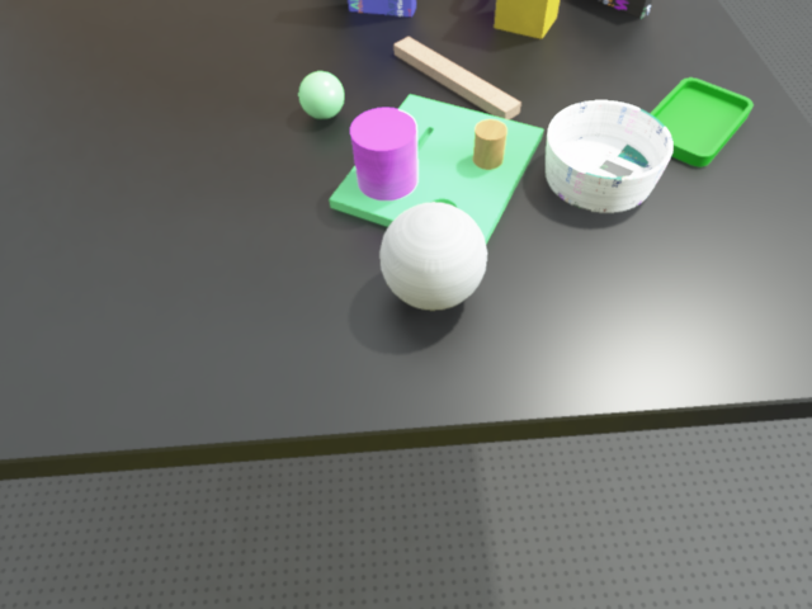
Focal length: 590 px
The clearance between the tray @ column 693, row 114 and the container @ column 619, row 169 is 15 mm.
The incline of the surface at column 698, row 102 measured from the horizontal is 0°.
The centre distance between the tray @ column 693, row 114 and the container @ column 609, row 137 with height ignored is 111 mm.
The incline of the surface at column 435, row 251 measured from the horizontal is 36°.
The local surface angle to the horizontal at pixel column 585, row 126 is 83°.
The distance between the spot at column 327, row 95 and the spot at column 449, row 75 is 122 mm.
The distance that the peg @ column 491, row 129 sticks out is 30 mm.
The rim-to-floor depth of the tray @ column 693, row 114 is 8 mm.
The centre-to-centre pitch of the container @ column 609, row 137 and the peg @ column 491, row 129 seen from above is 91 mm.
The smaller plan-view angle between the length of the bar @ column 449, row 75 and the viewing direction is 39°.
